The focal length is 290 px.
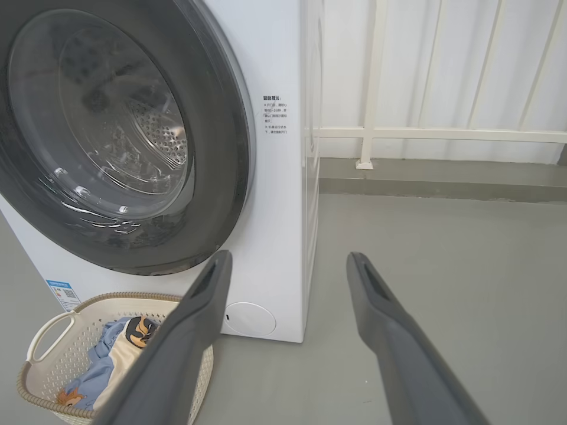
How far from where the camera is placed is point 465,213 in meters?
1.041

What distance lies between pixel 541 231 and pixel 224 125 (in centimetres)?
108.8

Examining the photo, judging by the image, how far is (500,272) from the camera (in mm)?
779

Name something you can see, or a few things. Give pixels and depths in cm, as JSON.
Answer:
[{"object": "white railing", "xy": [463, 136], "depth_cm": 109.4}]

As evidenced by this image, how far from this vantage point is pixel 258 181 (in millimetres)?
409

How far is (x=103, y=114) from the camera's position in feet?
1.479

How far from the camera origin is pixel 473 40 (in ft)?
3.122

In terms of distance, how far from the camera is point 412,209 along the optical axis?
3.560ft

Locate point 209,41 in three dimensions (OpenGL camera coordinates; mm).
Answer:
(-75, 173, -290)

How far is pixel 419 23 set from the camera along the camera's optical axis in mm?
964

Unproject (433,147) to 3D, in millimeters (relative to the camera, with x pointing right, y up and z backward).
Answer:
(625, 274, -1232)

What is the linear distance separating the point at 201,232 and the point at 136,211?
146mm

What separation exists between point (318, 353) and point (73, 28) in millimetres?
670

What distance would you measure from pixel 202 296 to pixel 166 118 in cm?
41.5

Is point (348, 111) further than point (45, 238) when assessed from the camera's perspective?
Yes

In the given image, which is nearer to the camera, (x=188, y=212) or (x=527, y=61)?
(x=188, y=212)

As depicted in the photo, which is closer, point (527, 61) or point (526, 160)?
point (527, 61)

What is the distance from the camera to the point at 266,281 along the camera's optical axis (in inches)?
19.99
